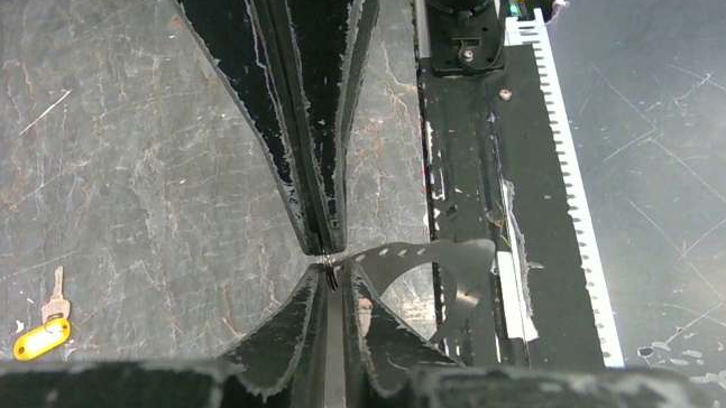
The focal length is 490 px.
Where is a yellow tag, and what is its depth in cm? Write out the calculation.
Position in the image: (43, 339)
Edge pixels: (14, 354), (69, 325)
Size in pixels = √((69 − 14)² + (354 − 325)²) = 62 px
True size ≈ 4.9 cm
Distance = focal length × true size ÷ size in pixels = 490 × 4.9 ÷ 62 = 38.7 cm
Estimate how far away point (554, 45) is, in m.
0.478
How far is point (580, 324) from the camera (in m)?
0.362
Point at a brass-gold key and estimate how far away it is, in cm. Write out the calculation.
Position in the image: (56, 308)
Edge pixels: (56, 268), (56, 316)
Size in pixels = 316 − 268 = 48 px
True size ≈ 4.3 cm
Distance = focal length × true size ÷ size in pixels = 490 × 4.3 ÷ 48 = 43.9 cm
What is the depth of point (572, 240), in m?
0.390
